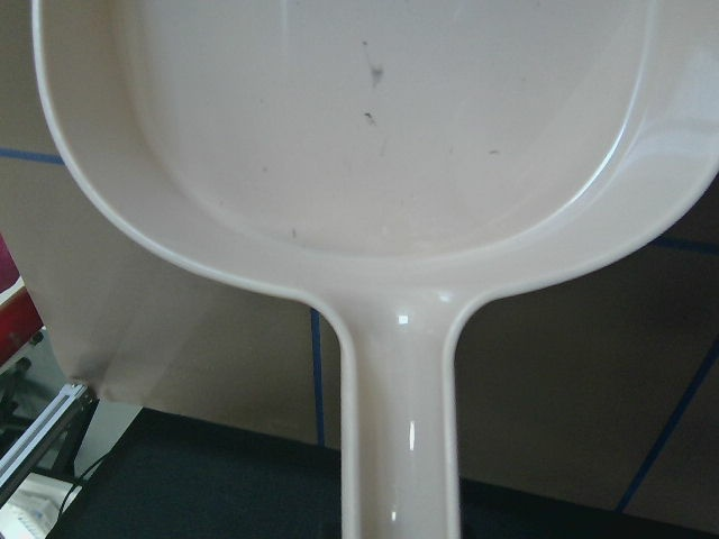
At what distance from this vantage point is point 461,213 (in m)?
0.170

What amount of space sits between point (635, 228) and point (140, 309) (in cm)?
62.5

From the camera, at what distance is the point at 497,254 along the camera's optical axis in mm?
159

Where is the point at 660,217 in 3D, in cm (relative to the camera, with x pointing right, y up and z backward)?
(7.6, 1.4, -13.3)

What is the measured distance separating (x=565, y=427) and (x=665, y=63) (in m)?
0.517

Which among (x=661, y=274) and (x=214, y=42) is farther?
(x=661, y=274)

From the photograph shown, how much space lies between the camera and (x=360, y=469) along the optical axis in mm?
116

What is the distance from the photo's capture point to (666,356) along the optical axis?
0.504 metres

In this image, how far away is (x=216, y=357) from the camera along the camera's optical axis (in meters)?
0.675

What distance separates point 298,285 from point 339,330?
0.019 metres

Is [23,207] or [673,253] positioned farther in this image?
[23,207]

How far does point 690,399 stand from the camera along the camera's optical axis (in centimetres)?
52.6

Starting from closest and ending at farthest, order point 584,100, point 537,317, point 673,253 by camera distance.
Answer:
point 584,100 → point 673,253 → point 537,317

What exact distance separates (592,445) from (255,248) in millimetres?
569

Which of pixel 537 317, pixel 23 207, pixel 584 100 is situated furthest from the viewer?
pixel 23 207

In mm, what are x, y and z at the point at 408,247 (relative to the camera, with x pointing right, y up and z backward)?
(16, 8, -169)

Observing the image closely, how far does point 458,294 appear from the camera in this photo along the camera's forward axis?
13.1 cm

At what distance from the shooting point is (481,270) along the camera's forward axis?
0.480 ft

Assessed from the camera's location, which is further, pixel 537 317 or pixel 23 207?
pixel 23 207

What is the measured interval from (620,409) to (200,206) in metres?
0.533

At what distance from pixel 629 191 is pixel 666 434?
521 mm

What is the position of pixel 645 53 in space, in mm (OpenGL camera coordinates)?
(89, 68, -162)

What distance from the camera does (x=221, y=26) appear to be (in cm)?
18.0
